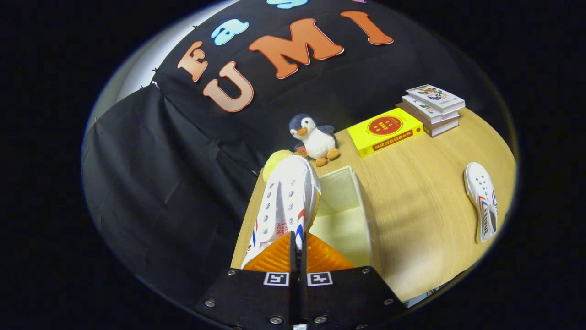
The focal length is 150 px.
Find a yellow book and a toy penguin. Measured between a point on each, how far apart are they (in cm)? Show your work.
Yellow book: pixel (385, 130), depth ≈ 44.9 cm
Toy penguin: pixel (314, 137), depth ≈ 54.0 cm
Difference in the image plane ≈ 24.9 cm
Depth difference = 54.0 − 44.9 = 9.1 cm
Straight-line distance = √(difference in the image plane² + depth difference²) = √(24.9² + 9.1²) = 26.5 cm
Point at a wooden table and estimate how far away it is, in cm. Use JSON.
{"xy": [421, 220], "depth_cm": 23.0}
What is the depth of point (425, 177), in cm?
28.8
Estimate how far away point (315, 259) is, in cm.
9.1
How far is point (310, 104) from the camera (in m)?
0.69
